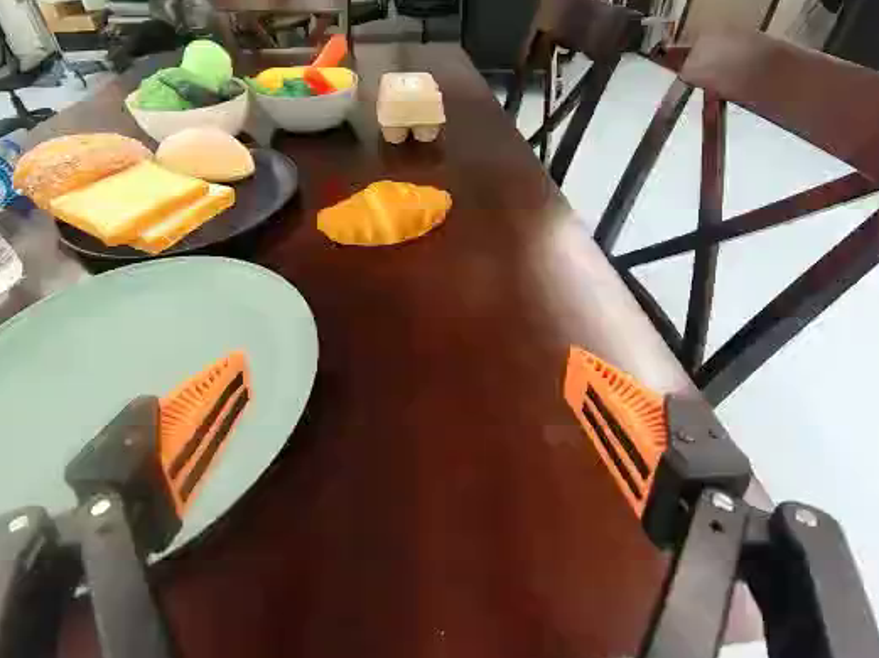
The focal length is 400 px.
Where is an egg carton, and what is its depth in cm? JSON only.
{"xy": [409, 108], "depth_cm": 55.1}
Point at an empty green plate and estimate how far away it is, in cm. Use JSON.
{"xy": [107, 382], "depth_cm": 27.6}
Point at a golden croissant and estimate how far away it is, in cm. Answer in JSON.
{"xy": [383, 213], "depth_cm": 38.4}
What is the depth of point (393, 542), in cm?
20.5
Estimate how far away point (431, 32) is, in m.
3.158
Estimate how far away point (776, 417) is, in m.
0.971
